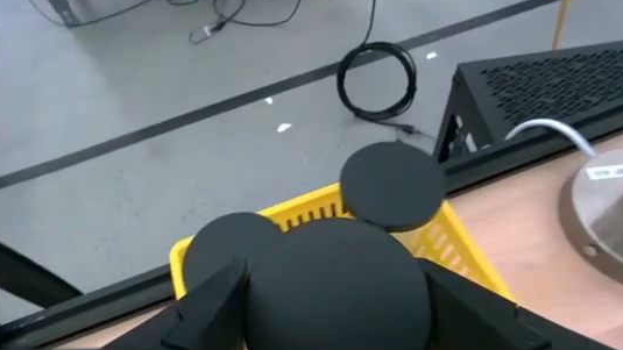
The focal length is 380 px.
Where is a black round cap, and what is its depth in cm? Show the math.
Pixel: (339, 313)
Endpoints: (246, 314), (430, 314)
Span in pixels = 430 − 246 = 184 px
Physical span ≈ 4.2 cm
Depth = focal length × physical span / span in pixels = 380 × 4.2 / 184 = 8.7 cm
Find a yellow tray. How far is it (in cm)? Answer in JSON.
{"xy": [439, 242], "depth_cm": 21.3}
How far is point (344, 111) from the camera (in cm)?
156.8
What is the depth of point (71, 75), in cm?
200.8
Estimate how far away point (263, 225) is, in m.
0.161
